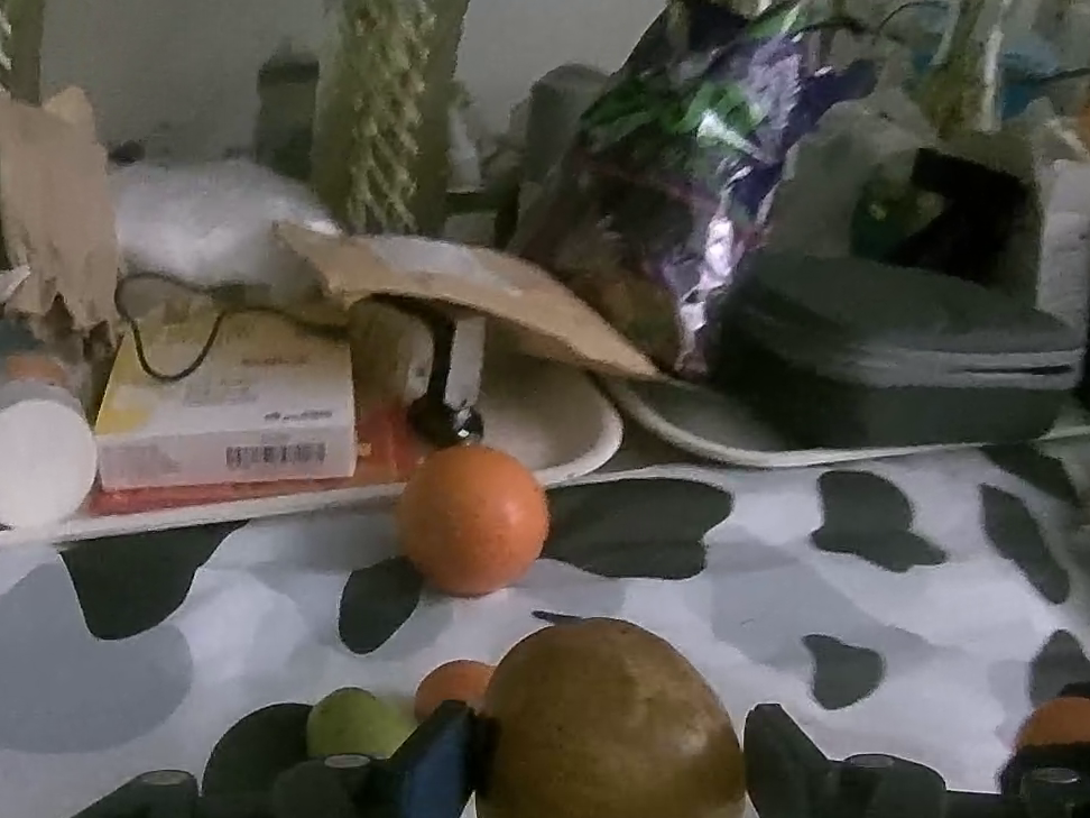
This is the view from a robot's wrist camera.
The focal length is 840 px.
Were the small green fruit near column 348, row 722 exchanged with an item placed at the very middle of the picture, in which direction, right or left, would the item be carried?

Left.

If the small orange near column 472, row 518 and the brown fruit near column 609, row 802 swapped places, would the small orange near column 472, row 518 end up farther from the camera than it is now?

No.

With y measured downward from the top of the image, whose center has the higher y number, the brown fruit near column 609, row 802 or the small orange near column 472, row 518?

The brown fruit.

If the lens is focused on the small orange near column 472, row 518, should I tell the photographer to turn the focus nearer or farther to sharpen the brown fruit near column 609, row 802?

Nearer.

